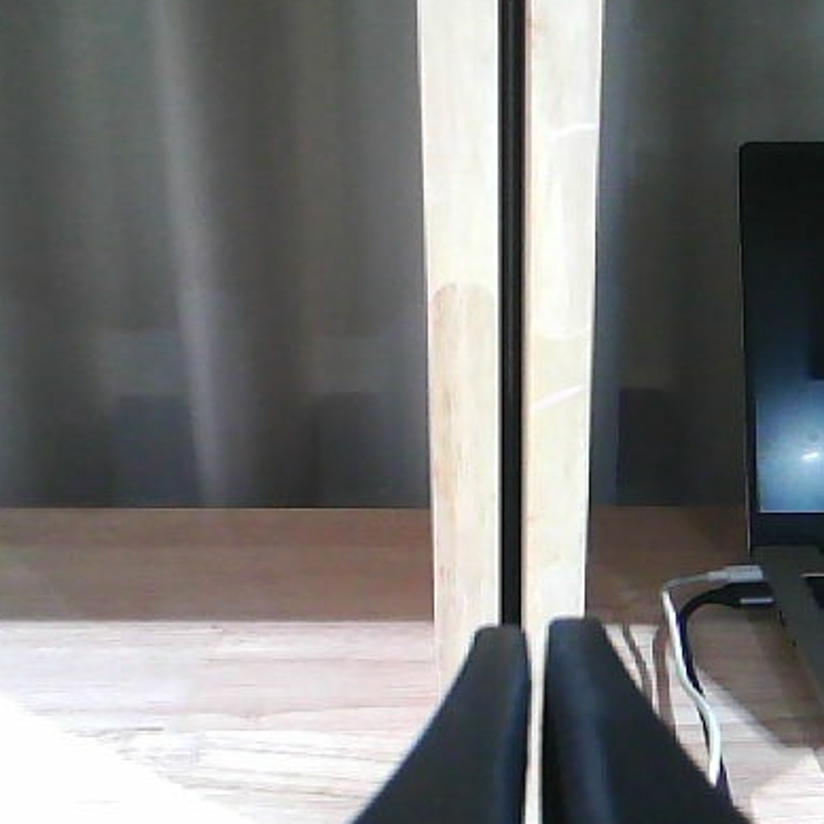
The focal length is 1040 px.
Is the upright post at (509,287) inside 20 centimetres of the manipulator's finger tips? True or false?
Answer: True.
